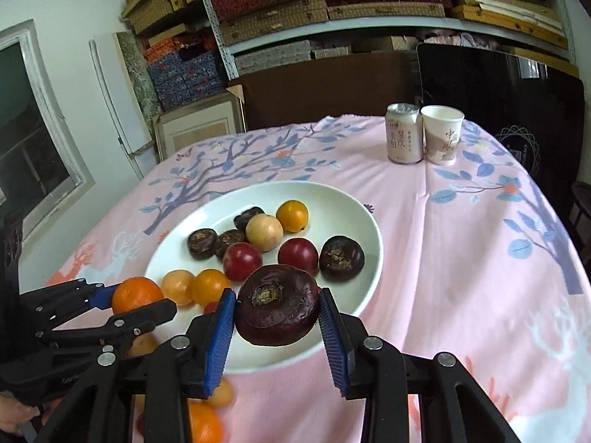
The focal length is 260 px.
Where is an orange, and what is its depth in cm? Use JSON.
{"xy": [135, 293], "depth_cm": 16.5}
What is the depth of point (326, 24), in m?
0.830
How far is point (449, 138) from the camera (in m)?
0.303
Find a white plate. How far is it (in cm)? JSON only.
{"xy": [334, 213], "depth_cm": 28.8}
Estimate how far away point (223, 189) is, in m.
0.450
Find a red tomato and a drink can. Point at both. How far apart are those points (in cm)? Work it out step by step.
Red tomato: at (242, 258), depth ≈ 23.7 cm
Drink can: at (403, 118), depth ≈ 32.6 cm
Difference across the image ≈ 29.8 cm
Depth difference = 32.6 − 23.7 = 8.9 cm
Distance = √(difference across the image² + depth difference²) = √(29.8² + 8.9²) = 31.1 cm
